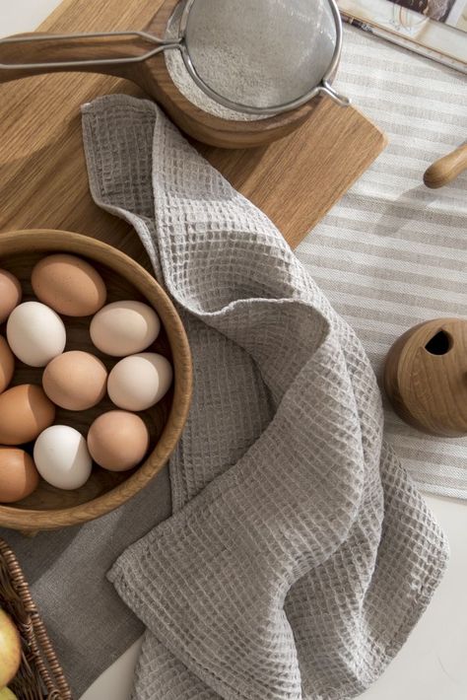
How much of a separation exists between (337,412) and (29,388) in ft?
0.86

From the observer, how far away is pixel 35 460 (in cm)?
59

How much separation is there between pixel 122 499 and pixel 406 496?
0.96 ft

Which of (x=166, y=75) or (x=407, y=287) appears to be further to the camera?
(x=407, y=287)

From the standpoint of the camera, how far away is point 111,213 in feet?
2.12

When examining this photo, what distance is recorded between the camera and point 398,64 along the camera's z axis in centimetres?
75

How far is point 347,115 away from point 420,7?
6.5 inches

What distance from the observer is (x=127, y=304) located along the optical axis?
597mm

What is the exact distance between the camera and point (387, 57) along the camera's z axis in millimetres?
751

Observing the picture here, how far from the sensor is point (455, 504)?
0.75 m

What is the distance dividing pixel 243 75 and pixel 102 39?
11cm

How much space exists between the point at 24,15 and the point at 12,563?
495mm

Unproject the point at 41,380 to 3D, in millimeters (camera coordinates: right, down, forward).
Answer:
(-161, 25, 619)

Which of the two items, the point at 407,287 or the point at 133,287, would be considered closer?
the point at 133,287

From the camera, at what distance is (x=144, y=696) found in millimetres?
680

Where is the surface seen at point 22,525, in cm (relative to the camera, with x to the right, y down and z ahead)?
(-16, 13, 55)

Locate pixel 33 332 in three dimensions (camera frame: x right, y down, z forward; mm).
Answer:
(-158, -14, 581)

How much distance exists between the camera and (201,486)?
2.27 feet

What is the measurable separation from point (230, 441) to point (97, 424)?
143 mm

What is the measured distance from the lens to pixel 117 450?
1.89ft
